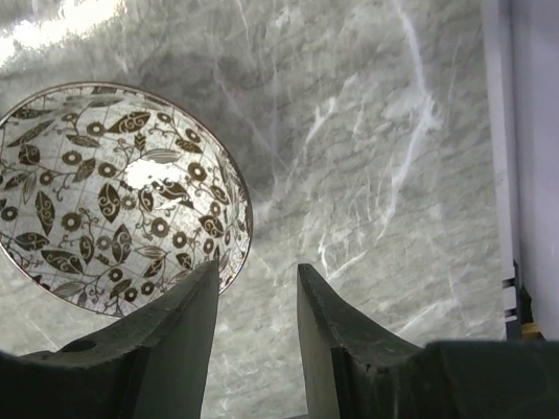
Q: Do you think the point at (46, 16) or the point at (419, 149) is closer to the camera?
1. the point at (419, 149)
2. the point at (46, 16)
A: 2.
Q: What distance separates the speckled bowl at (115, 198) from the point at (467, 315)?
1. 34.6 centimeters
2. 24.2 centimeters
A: 2.
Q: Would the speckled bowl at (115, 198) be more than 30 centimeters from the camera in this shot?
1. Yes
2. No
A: 2.
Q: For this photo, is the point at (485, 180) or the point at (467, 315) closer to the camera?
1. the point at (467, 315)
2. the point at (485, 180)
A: 2.
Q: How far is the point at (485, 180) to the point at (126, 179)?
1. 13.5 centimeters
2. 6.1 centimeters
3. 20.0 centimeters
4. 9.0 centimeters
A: 3.
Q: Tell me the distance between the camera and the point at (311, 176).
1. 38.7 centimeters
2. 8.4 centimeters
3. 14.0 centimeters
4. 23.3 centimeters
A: 4.
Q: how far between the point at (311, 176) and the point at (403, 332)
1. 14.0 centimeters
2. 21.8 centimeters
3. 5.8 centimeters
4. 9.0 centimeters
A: 1.
